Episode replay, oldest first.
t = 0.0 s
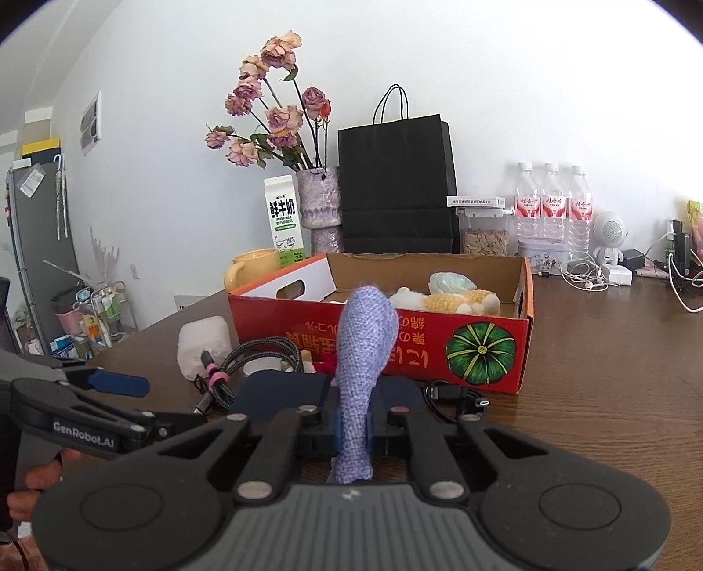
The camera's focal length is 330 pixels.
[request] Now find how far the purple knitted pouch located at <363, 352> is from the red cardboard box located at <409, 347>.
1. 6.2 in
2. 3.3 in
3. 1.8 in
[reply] 1
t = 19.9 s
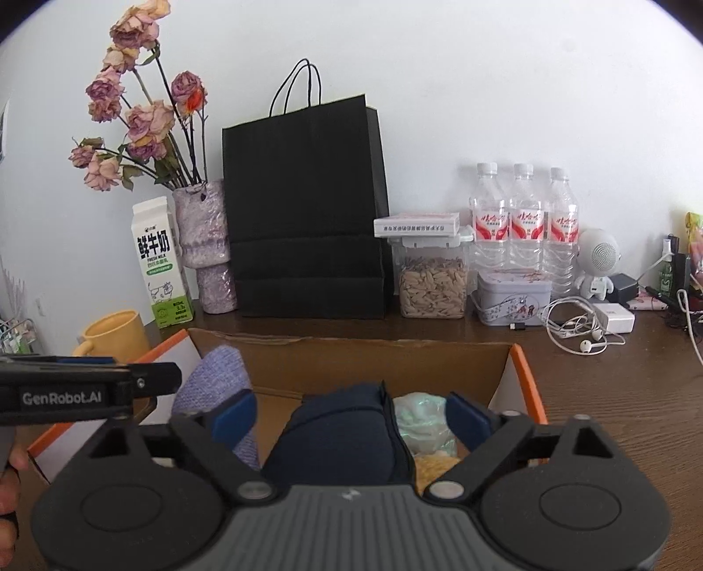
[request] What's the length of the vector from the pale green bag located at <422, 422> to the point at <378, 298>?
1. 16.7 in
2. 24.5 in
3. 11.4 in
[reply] 3
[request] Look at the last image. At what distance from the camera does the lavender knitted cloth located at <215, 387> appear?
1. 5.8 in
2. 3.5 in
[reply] 1
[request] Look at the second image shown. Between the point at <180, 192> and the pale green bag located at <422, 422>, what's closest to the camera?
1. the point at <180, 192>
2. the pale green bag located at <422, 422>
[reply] 2
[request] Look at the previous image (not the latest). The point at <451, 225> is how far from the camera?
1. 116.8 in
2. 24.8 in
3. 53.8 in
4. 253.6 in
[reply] 2
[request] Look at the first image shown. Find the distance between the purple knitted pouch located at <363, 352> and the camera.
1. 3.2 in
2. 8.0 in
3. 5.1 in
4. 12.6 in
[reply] 3
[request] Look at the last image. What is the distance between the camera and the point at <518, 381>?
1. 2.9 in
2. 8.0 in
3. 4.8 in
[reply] 2
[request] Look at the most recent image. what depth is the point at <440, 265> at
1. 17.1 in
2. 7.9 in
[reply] 1
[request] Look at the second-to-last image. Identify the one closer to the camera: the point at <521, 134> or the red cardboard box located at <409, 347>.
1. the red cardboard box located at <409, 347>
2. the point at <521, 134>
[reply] 1
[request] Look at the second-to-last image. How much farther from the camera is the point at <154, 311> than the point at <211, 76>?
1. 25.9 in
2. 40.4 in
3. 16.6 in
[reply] 1
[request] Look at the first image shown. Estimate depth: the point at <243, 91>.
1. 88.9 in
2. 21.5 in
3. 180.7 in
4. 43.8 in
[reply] 2
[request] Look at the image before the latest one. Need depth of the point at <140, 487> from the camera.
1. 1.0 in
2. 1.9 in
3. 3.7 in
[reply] 2
